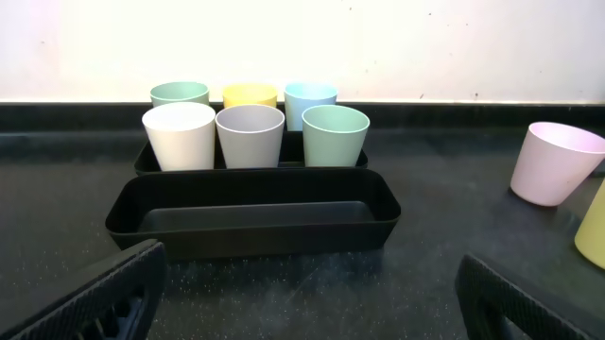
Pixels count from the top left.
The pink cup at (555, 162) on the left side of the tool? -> no
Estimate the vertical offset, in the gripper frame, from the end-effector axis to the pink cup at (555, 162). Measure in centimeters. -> 6.7 down
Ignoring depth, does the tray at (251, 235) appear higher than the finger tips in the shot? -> yes
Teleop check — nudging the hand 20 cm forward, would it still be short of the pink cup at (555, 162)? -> yes
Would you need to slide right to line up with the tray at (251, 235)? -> no
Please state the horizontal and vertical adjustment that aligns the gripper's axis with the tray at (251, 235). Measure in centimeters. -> 4.6 left / 9.1 down
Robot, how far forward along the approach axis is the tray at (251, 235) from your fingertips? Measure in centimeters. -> 13.4
